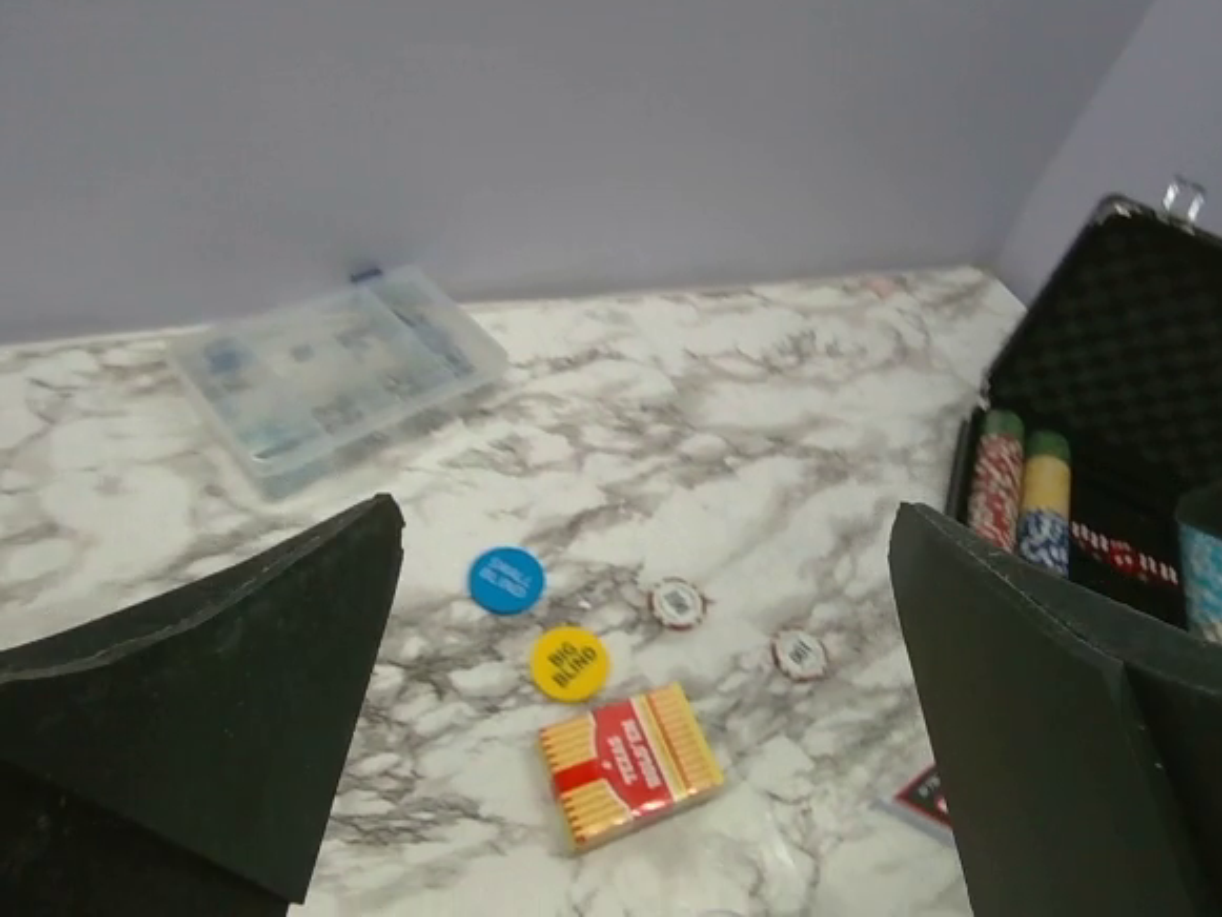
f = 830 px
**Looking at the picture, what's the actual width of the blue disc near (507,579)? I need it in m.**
approximately 0.048 metres

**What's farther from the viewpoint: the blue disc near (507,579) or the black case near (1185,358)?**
the black case

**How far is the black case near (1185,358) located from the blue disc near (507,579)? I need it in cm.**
approximately 56.9 centimetres

